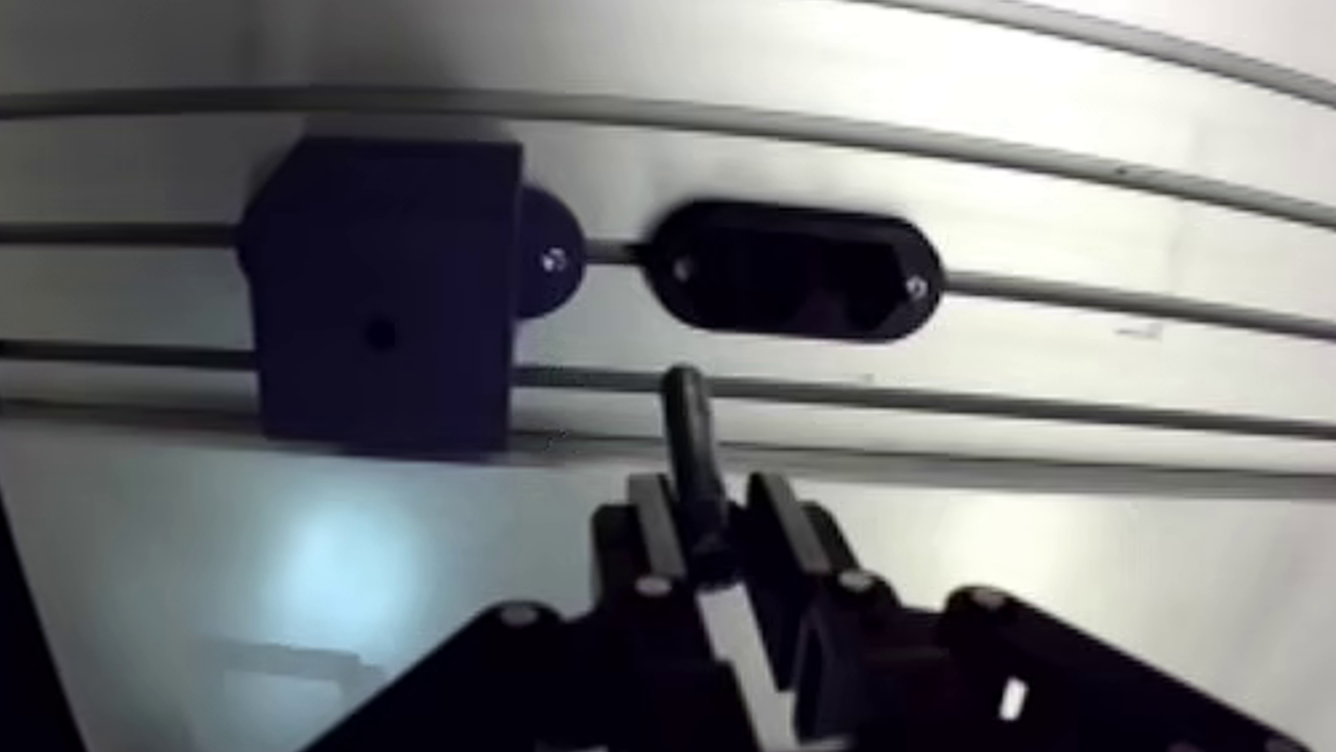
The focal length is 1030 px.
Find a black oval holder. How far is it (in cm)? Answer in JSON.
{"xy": [790, 268], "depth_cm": 32.9}
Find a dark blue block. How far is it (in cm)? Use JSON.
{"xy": [382, 292], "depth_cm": 28.0}
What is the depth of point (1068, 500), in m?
0.38
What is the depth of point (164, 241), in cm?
35.3
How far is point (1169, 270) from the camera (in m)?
0.33
